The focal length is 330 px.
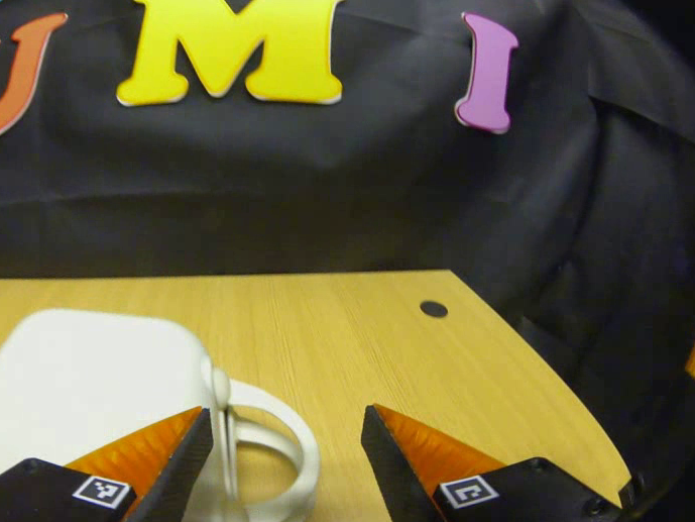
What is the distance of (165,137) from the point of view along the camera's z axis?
37.6cm

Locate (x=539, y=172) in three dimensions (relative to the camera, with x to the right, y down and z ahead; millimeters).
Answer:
(471, -244, 648)

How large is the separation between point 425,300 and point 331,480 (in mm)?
399

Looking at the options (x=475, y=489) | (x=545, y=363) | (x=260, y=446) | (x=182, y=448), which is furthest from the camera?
(x=545, y=363)

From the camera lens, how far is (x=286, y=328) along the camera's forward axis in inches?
17.34

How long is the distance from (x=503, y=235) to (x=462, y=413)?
0.517m

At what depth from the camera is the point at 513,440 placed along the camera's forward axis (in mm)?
303

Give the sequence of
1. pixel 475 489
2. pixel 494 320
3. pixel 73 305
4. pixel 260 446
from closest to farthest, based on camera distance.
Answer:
1. pixel 475 489
2. pixel 260 446
3. pixel 73 305
4. pixel 494 320

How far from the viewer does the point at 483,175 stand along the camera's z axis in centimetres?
60.2

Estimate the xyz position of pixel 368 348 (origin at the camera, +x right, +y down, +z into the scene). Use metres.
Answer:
(0.032, 0.138, 0.431)

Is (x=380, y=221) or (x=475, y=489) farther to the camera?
(x=380, y=221)

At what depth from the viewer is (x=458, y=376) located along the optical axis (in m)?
0.402

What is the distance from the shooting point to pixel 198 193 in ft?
1.431

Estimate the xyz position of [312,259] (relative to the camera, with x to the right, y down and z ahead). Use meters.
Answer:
(-0.063, -0.002, 0.572)

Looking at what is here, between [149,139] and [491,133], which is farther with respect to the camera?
[491,133]

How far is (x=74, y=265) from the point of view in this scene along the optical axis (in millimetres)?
406

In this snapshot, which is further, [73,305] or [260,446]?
[73,305]

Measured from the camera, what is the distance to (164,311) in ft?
1.352

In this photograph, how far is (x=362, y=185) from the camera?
52.8 centimetres

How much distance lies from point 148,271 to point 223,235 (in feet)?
0.501

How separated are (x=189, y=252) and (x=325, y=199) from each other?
24.8 centimetres

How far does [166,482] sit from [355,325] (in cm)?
41.6

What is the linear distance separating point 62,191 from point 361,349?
1.781 ft
